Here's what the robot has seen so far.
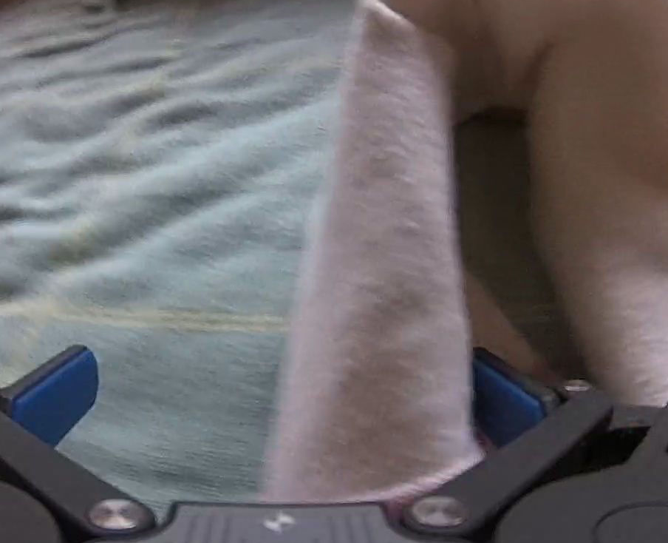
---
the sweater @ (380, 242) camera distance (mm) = 125
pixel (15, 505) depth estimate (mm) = 59
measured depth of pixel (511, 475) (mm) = 74
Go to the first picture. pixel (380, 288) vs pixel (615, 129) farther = pixel (615, 129)
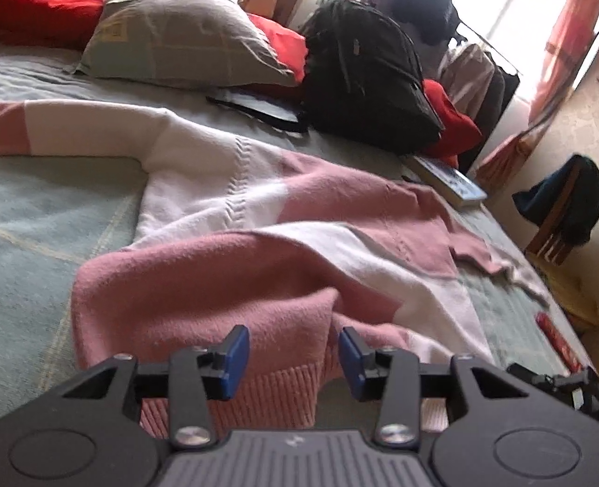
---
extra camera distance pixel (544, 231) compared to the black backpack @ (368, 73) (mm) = 529
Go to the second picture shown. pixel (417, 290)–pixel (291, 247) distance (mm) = 158
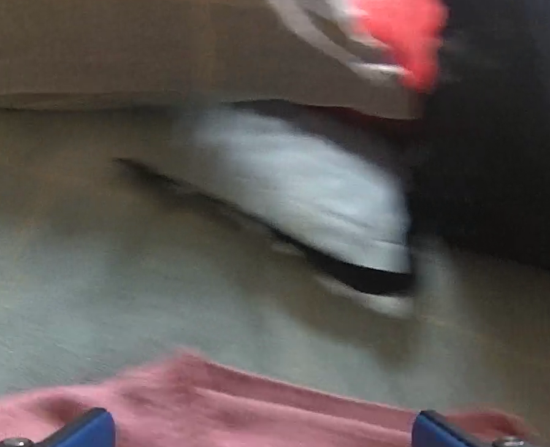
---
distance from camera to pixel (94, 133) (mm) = 281
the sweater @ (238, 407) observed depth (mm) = 173
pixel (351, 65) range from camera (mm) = 305
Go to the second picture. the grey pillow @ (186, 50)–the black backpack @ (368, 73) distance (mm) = 371
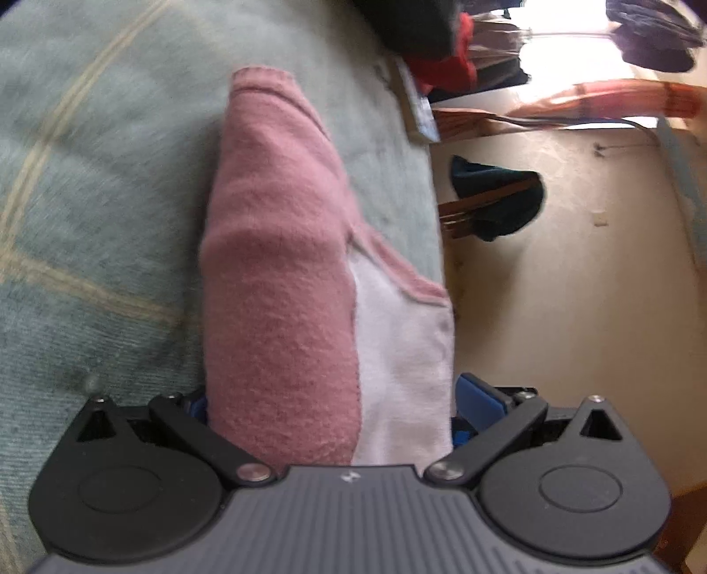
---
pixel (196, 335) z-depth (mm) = 119
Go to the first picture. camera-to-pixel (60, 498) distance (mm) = 64
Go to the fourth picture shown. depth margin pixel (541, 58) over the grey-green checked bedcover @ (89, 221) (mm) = 1568
